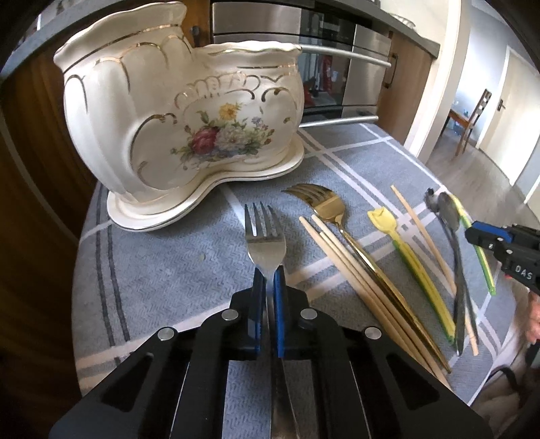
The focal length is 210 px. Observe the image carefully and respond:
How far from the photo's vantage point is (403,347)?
0.321 feet

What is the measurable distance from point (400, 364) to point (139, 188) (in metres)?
0.152

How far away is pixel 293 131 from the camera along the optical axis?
5.71 inches

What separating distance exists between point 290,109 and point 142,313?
0.168 meters

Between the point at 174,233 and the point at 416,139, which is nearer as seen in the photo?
the point at 174,233

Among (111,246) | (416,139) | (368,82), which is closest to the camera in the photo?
(111,246)

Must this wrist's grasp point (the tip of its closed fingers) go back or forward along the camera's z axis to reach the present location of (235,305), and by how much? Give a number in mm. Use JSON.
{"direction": "back", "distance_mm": 42}

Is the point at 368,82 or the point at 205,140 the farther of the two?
the point at 368,82

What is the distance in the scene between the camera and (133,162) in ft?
0.293

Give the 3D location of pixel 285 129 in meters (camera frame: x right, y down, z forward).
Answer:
(0.010, -0.066, 0.135)

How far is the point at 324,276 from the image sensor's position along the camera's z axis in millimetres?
133

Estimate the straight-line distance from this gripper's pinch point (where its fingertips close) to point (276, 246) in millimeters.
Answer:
21

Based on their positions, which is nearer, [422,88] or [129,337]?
[129,337]

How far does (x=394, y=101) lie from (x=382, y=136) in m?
0.632

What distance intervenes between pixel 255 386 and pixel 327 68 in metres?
0.626

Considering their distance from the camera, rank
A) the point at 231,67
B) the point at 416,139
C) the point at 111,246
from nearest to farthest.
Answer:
the point at 231,67, the point at 111,246, the point at 416,139

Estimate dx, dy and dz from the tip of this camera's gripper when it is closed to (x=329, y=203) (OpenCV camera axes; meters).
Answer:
(0.045, -0.050, 0.023)

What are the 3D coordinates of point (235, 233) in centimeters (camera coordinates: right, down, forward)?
(-2.5, 0.7, 15.2)

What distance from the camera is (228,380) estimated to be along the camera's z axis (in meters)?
0.090

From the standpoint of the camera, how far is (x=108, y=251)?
133mm

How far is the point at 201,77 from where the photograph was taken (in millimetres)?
91

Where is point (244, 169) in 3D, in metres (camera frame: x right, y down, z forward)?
(-0.020, -0.042, 0.158)

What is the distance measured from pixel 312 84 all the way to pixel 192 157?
48.7cm

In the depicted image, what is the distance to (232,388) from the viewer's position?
0.087 meters

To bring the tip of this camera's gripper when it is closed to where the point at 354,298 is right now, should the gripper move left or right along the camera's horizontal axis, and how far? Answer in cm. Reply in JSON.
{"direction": "right", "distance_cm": 5.6}

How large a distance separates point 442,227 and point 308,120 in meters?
0.478

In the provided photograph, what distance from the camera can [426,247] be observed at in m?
0.148
